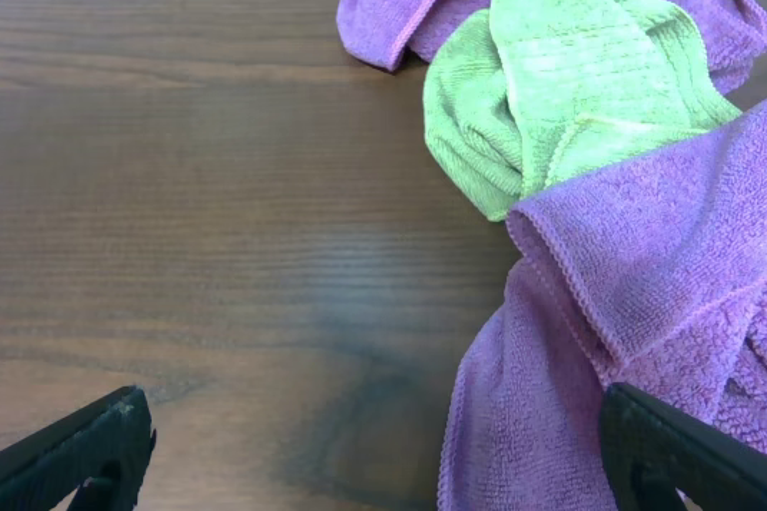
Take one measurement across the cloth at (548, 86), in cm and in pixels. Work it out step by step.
Physical size ≈ 14.3 cm
Edge pixels: (425, 139), (693, 24)
Apparent size = √((693 − 425)² + (139 − 24)²) = 292 px
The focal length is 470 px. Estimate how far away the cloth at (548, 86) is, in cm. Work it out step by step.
Distance from the camera = focal length × physical size / apparent size = 470 × 14.3 / 292 = 23.0 cm
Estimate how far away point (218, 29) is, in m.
0.307
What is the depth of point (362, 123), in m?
0.264
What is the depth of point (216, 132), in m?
0.258
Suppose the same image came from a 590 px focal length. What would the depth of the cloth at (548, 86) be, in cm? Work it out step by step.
Distance from the camera = focal length × physical size / apparent size = 590 × 14.3 / 292 = 28.9 cm
